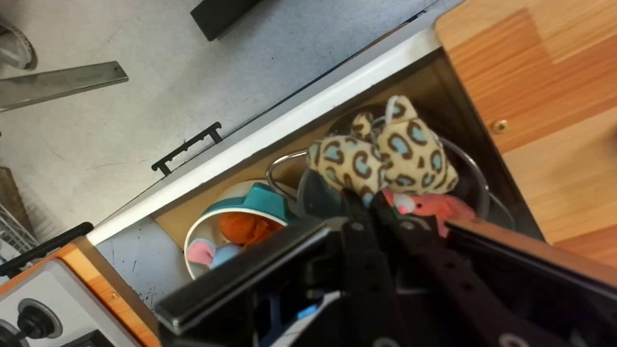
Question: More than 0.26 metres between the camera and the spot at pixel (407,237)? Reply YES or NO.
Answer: NO

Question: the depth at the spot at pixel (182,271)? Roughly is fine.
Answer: ~40 centimetres

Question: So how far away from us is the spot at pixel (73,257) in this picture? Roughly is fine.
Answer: ~33 centimetres

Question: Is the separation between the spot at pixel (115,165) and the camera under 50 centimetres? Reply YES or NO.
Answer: NO

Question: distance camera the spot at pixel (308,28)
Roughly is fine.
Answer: ~77 centimetres

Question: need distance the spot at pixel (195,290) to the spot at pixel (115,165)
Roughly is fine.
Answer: ~113 centimetres

